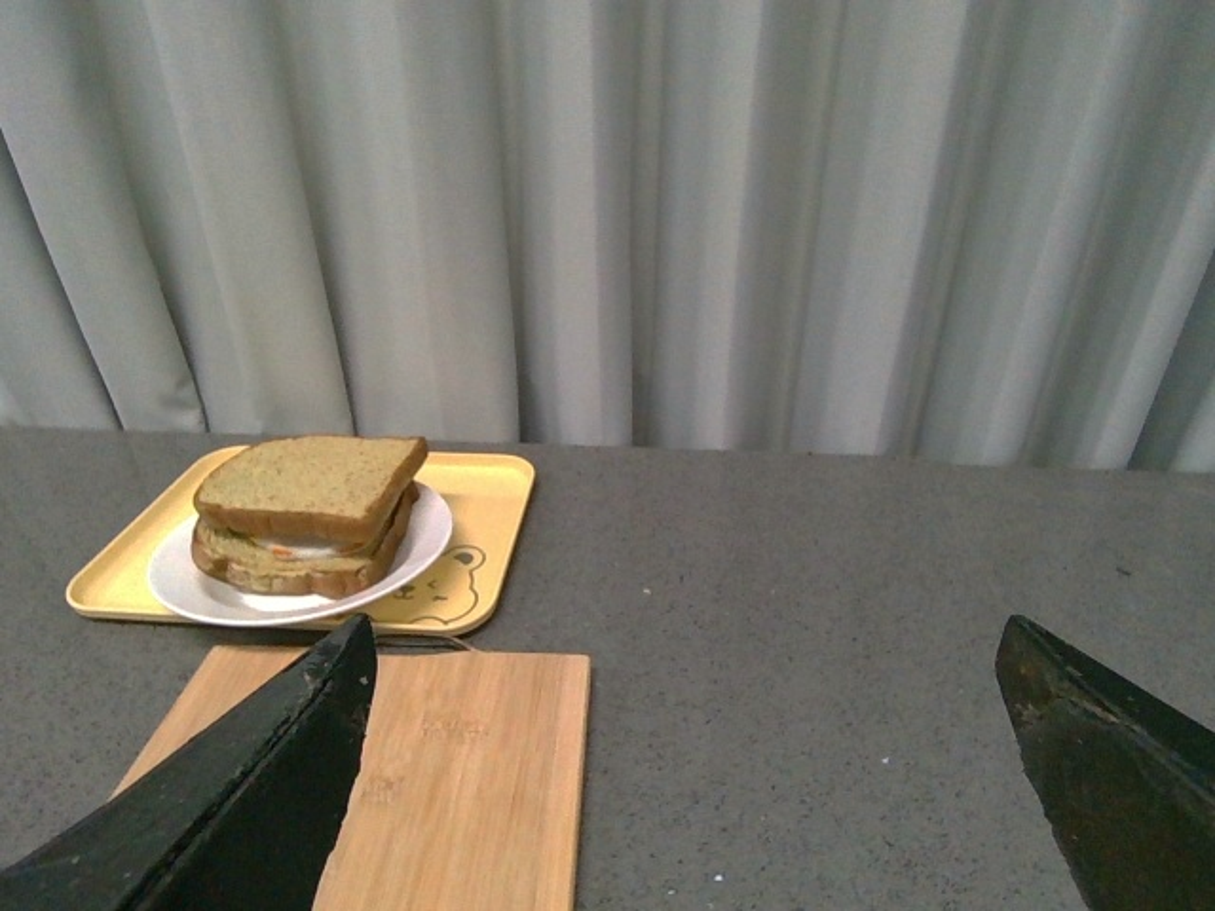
Quick check: width of the sandwich at (300,513)?
Around 0.137m

Find the real distance, not the image one, between the sandwich at (300,513) and the plate at (196,596).
Around 0.091m

